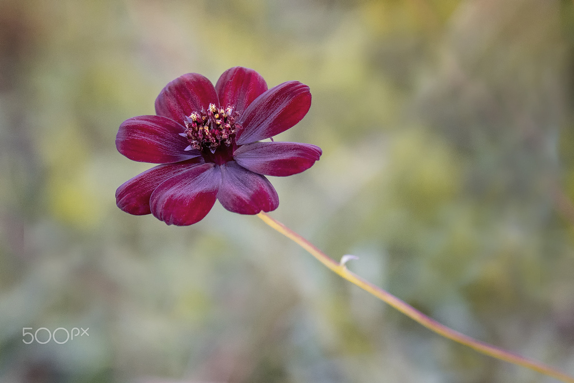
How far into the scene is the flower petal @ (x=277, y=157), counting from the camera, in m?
I'd estimate 0.091 m.

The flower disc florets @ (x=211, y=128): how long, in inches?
I'd guess 0.5 in.

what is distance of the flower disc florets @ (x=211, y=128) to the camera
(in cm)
9.9 cm from the camera.

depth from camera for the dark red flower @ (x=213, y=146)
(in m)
I'd estimate 0.098 m.

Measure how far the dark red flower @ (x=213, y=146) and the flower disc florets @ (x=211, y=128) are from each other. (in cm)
~0.4 cm

